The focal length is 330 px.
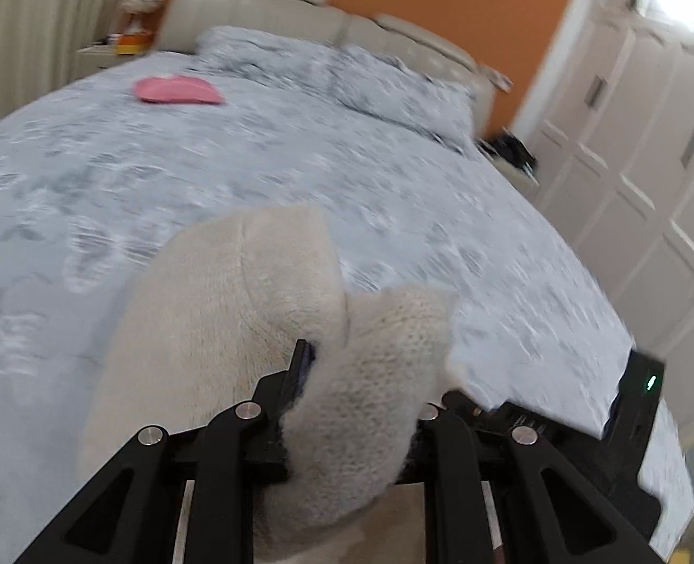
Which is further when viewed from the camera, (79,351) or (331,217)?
(331,217)

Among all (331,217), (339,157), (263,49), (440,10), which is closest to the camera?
(331,217)

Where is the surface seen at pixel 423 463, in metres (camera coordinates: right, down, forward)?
(0.018, 0.043, 0.068)

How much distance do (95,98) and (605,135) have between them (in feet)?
7.50

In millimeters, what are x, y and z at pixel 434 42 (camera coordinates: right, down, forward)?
(484, -1266, 1366)

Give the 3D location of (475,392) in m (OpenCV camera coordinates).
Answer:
(0.147, 0.128, 0.343)

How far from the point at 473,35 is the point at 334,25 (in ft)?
2.85

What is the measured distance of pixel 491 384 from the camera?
0.36m

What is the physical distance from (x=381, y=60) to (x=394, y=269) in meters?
1.21

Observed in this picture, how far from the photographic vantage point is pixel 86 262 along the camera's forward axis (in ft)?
0.88

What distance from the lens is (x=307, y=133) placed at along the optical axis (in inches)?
29.98

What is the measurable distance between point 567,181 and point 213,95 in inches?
75.63

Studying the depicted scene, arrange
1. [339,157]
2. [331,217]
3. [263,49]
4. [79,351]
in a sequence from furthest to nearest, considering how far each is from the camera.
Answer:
[263,49]
[339,157]
[331,217]
[79,351]

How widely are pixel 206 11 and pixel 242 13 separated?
7.10 inches

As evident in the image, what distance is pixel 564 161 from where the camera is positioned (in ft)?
5.33

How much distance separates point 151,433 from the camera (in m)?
0.06

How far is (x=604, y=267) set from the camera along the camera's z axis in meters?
1.30

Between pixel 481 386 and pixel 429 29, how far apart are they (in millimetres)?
1892

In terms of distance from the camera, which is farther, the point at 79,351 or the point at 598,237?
the point at 598,237

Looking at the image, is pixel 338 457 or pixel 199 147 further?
pixel 199 147

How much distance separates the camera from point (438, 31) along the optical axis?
1.42 meters

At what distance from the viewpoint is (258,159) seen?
566 mm

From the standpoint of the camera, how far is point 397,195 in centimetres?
66.1
